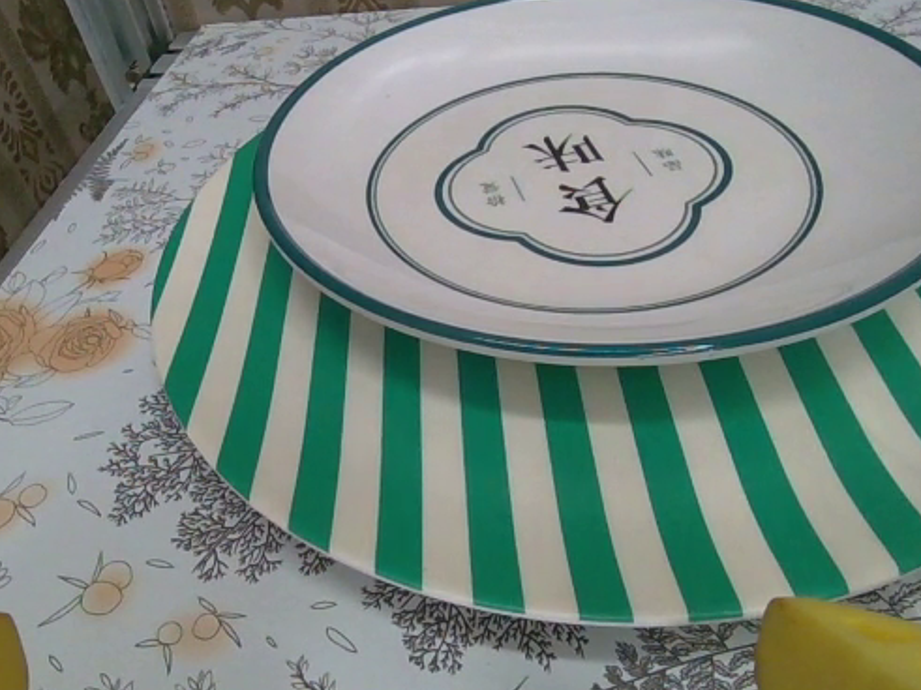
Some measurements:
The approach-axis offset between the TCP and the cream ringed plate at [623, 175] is 16.0cm.
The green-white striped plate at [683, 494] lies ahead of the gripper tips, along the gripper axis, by 5.9cm.
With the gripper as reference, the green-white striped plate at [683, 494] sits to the right.
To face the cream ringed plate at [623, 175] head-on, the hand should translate 7.6cm right and 2.9cm up.
